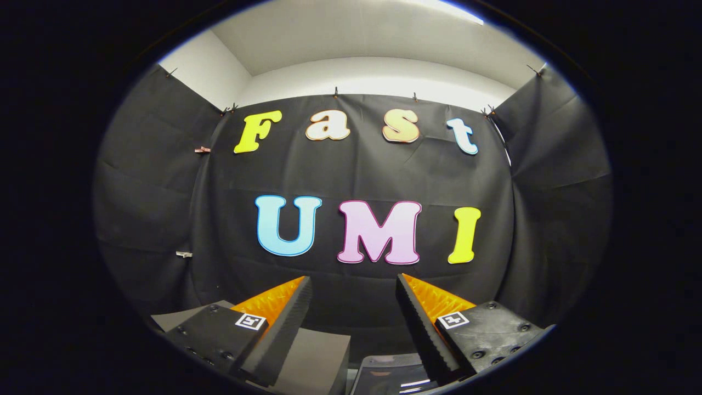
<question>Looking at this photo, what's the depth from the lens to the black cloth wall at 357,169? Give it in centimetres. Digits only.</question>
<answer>73.7</answer>
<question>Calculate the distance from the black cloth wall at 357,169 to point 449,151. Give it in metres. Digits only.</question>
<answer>0.453</answer>
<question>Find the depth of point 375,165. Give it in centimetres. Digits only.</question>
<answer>72.8</answer>
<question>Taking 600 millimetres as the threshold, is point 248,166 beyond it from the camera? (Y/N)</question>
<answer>Y.</answer>
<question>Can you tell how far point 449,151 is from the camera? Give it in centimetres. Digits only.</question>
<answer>72.4</answer>
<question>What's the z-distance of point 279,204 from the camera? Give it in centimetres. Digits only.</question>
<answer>73.5</answer>
